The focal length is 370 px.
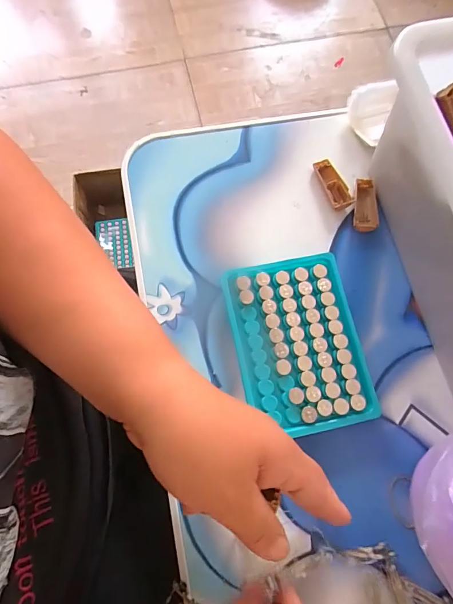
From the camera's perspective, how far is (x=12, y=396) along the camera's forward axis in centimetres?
20.4

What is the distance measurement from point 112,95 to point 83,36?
0.718 feet

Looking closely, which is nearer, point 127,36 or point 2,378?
point 2,378

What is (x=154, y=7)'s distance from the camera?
3.954ft

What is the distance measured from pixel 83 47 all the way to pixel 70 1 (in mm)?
224

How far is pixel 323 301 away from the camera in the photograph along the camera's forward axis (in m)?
0.294

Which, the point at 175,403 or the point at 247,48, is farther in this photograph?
the point at 247,48

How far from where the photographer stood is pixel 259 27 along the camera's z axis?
3.655 ft

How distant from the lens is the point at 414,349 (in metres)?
0.309

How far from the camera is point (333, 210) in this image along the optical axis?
1.110 ft

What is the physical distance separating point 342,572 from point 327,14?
4.907ft

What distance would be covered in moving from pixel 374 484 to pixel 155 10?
4.807ft

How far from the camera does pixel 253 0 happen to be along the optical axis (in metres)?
1.146

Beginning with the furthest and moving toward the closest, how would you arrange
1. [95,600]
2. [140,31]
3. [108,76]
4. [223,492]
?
1. [140,31]
2. [108,76]
3. [95,600]
4. [223,492]

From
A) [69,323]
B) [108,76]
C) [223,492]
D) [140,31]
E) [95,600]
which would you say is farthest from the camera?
[140,31]

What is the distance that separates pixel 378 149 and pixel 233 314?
20.1 centimetres

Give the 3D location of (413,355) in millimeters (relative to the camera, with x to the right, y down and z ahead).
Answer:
(154, 44, 307)

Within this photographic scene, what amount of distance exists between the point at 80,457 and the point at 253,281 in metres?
0.198

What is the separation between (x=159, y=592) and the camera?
0.926ft

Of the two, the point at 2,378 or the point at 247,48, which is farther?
the point at 247,48

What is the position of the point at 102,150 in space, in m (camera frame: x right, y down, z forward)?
(-0.330, -0.402, 0.987)

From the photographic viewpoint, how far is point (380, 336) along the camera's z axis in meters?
0.310

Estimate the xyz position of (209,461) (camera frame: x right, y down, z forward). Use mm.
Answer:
(-8, 73, 171)
